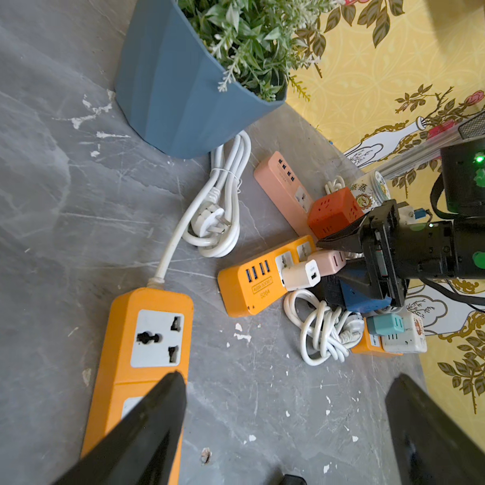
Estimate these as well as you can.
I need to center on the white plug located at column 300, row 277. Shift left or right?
Right
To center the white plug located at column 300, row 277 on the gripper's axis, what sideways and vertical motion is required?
2.0 cm right, 8.8 cm down
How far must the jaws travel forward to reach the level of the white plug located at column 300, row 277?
18.9 cm
